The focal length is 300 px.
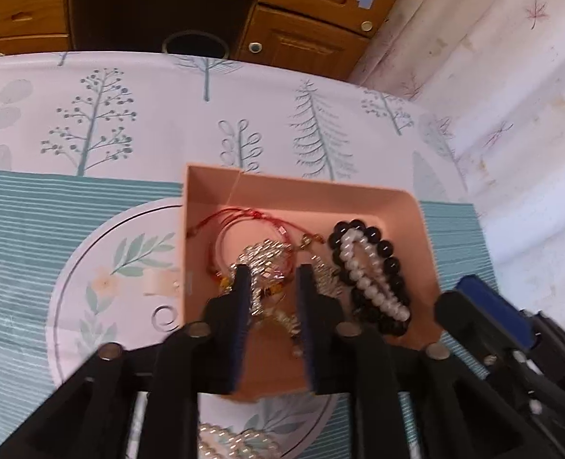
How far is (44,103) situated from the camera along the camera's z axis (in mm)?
188

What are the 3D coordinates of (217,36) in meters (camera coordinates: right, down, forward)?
(-0.173, -0.505, 0.650)

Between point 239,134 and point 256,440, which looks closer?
point 256,440

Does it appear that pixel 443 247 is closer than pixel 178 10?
Yes

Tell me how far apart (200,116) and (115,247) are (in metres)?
0.14

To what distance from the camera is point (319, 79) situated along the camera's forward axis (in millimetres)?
319

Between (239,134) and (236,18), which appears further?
(236,18)

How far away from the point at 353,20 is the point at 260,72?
54.2 centimetres

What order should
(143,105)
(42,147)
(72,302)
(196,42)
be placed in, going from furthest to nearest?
(196,42) → (143,105) → (42,147) → (72,302)

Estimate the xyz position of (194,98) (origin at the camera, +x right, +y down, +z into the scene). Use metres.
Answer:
(-0.081, -0.120, 0.246)

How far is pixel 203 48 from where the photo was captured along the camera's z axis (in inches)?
26.71

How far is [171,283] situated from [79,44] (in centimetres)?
84.1

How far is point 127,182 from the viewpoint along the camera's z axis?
197mm

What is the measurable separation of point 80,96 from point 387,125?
13.29 inches

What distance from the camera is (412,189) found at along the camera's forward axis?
0.30 metres

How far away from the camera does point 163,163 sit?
0.697 feet

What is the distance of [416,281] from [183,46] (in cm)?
79.3

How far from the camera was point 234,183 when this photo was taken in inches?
7.39

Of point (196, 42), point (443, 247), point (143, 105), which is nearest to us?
point (143, 105)

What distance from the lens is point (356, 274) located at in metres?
0.18

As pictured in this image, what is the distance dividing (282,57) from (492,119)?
581 millimetres

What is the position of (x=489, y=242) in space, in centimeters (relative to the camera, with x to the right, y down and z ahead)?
(37.1, 3.6, 44.0)

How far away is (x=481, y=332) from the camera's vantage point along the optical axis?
0.10 m
